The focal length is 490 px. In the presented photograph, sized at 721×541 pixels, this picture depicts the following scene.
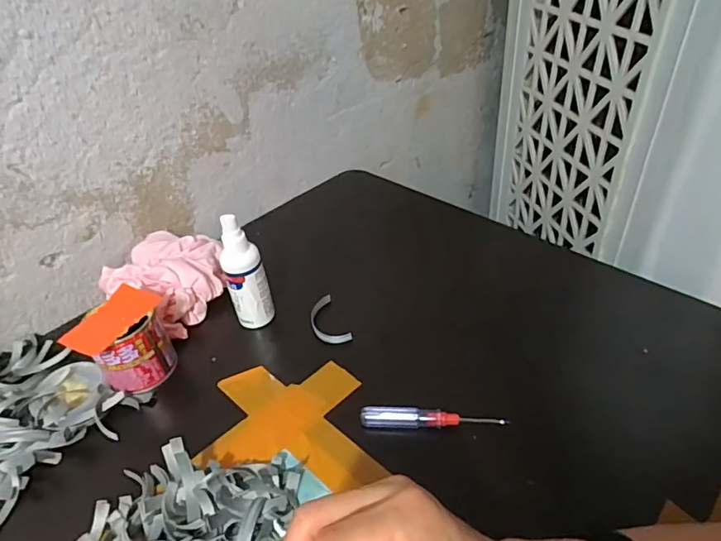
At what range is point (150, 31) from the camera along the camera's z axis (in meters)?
0.499

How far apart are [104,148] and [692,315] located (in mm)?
641

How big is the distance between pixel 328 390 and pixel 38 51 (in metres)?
0.406

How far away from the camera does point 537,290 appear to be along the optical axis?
646 millimetres

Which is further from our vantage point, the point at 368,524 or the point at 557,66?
the point at 557,66

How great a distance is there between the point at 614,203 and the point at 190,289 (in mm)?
564

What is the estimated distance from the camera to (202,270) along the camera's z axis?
1.743ft

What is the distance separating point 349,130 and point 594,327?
45.2cm

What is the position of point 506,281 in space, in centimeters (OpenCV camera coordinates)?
(20.3, 1.6, 67.6)

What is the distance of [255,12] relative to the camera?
1.896 ft

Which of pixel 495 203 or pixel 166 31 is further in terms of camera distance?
pixel 495 203

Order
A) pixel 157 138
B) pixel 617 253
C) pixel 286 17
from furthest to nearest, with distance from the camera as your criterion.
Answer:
pixel 617 253 → pixel 286 17 → pixel 157 138

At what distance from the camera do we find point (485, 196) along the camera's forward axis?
1.125 metres

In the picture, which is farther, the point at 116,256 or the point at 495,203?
the point at 495,203

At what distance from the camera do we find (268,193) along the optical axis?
0.697m

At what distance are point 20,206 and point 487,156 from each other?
2.880ft

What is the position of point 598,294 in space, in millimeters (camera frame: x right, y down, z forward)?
(285, 29, 582)

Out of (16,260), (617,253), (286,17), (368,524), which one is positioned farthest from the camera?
(617,253)

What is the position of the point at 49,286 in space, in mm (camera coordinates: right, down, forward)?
(-338, 17, 527)

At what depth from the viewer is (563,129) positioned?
29.30 inches

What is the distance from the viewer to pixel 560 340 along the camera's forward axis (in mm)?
624

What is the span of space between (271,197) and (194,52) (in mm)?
220

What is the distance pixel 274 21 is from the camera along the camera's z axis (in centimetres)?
59.7
